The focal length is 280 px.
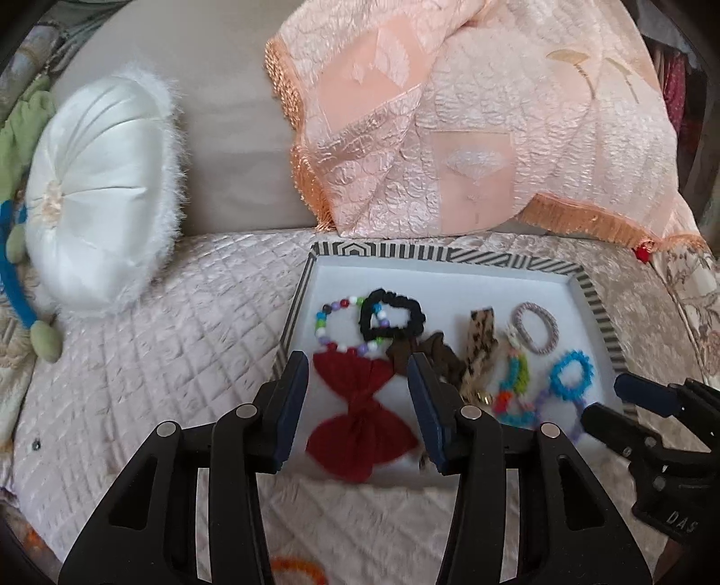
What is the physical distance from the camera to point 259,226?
1.363 ft

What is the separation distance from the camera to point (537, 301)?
0.886 feet

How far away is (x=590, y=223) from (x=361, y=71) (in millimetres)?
403

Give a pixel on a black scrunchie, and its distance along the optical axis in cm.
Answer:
[394, 317], 26.6 cm

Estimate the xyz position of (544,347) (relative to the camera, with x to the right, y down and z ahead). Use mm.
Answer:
(191, 53, 231)

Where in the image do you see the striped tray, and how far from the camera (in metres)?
(450, 254), 0.284 metres

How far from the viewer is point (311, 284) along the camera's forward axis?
286mm

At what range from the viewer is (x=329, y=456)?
153 millimetres

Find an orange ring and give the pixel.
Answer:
[298, 566]

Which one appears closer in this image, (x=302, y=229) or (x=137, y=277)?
(x=137, y=277)

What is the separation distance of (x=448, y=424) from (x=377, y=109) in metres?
0.296

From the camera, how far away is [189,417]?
20.7cm

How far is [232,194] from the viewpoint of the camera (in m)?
0.376

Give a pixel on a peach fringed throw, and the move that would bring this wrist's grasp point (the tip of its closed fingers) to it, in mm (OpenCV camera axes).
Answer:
(450, 135), offset (112, -224, 147)

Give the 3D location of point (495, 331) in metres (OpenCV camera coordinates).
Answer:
(0.138, 0.037, 0.249)

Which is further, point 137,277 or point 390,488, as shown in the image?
point 137,277

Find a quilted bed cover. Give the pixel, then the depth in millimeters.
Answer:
(180, 338), 264 millimeters

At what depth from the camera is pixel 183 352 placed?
253 millimetres

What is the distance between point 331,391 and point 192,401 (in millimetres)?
137

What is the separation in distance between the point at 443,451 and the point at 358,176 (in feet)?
1.017

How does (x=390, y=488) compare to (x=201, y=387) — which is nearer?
(x=390, y=488)

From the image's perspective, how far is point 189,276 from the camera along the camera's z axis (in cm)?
33.0

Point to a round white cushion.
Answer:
(99, 198)
